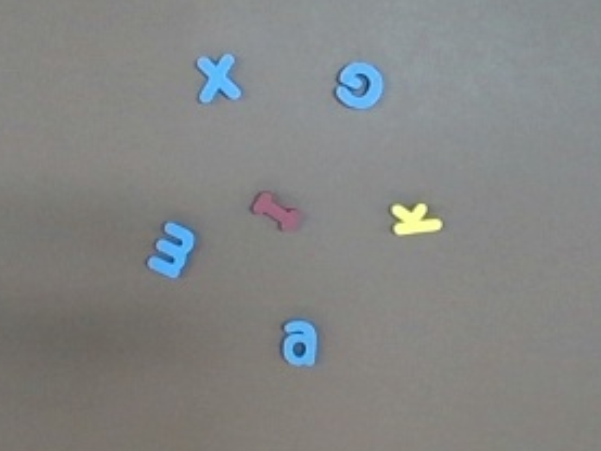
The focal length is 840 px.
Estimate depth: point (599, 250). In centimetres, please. About 61.3 centimetres
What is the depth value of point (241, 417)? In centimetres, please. About 61.8 centimetres
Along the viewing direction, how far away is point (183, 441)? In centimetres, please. About 61.9 centimetres
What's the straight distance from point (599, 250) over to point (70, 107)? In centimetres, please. About 39.0 centimetres
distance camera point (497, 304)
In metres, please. About 0.615 metres
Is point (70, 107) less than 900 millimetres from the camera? Yes
